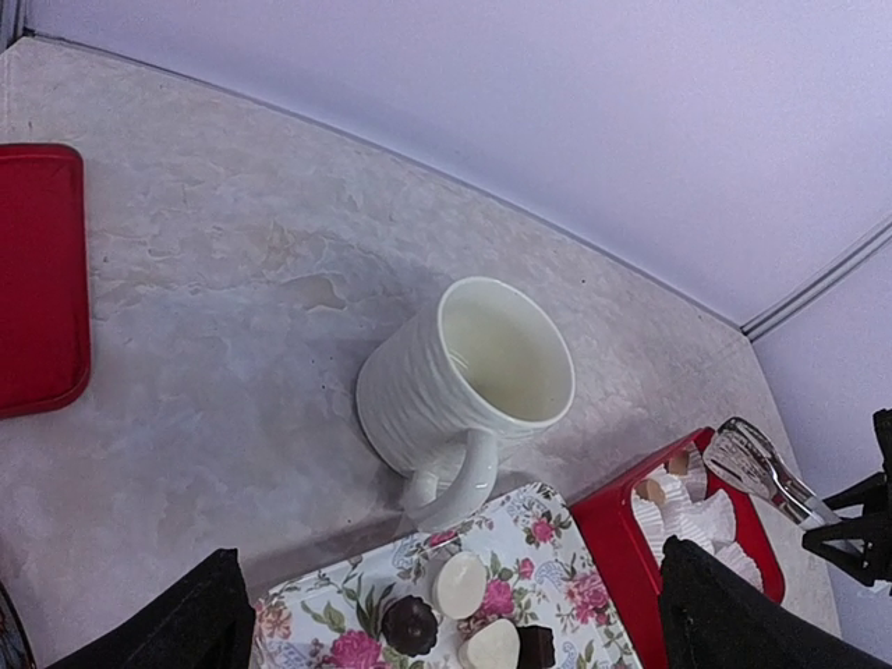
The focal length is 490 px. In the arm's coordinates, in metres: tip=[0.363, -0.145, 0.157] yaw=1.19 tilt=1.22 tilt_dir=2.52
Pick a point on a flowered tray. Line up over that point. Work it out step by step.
Flowered tray: at (317, 619)
Going straight down, the gripper lands at: (280, 621)
Gap right in the image ≈ 0.018 m
Gap up in the image ≈ 0.004 m
Image right, in the arm's axes = (cos(yaw), sin(yaw)) = (cos(1.19), sin(1.19)) = (0.372, 0.928)
Image up, in the arm's axes = (-sin(yaw), cos(yaw)) = (-0.928, 0.372)
Move = gap right × image right + gap up × image up = 0.018 × (0.372, 0.928) + 0.004 × (-0.928, 0.372) = (0.003, 0.018) m
New position = tip + move = (0.363, -0.145) + (0.003, 0.018) = (0.366, -0.127) m
Length of the move = √(0.003² + 0.018²) = 0.018 m
Lined up to begin with (within 0.02 m)? 0.018 < 0.02, so yes
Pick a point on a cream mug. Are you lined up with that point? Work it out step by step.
Cream mug: at (466, 400)
Going straight down, the gripper lands at: (280, 621)
Gap right in the image ≈ 0.051 m
Gap up in the image ≈ 0.097 m
Image right, in the arm's axes = (cos(yaw), sin(yaw)) = (cos(1.19), sin(1.19)) = (0.372, 0.928)
Image up, in the arm's axes = (-sin(yaw), cos(yaw)) = (-0.928, 0.372)
Move = gap right × image right + gap up × image up = 0.051 × (0.372, 0.928) + 0.097 × (-0.928, 0.372) = (-0.071, 0.083) m
New position = tip + move = (0.363, -0.145) + (-0.071, 0.083) = (0.292, -0.062) m
Length of the move = √((-0.071)² + 0.083²) = 0.109 m
Lined up (within 0.02 m)? 0.109 ≥ 0.02, so no
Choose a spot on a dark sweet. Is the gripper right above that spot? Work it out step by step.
Dark sweet: at (407, 623)
Going straight down, the gripper lands at: (280, 621)
Gap right in the image ≈ 0.056 m
Gap up in the image ≈ 0.005 m
Image right, in the arm's axes = (cos(yaw), sin(yaw)) = (cos(1.19), sin(1.19)) = (0.372, 0.928)
Image up, in the arm's axes = (-sin(yaw), cos(yaw)) = (-0.928, 0.372)
Move = gap right × image right + gap up × image up = 0.056 × (0.372, 0.928) + 0.005 × (-0.928, 0.372) = (0.016, 0.054) m
New position = tip + move = (0.363, -0.145) + (0.016, 0.054) = (0.379, -0.091) m
Length of the move = √(0.016² + 0.054²) = 0.056 m
Lined up (within 0.02 m)? 0.056 ≥ 0.02, so no
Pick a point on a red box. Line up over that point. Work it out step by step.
Red box: at (608, 526)
Going straight down, the gripper lands at: (280, 621)
Gap right in the image ≈ 0.186 m
Gap up in the image ≈ 0.066 m
Image right, in the arm's axes = (cos(yaw), sin(yaw)) = (cos(1.19), sin(1.19)) = (0.372, 0.928)
Image up, in the arm's axes = (-sin(yaw), cos(yaw)) = (-0.928, 0.372)
Move = gap right × image right + gap up × image up = 0.186 × (0.372, 0.928) + 0.066 × (-0.928, 0.372) = (0.008, 0.197) m
New position = tip + move = (0.363, -0.145) + (0.008, 0.197) = (0.371, 0.052) m
Length of the move = √(0.008² + 0.197²) = 0.197 m
Lined up to begin with (within 0.02 m)? 0.197 ≥ 0.02, so no
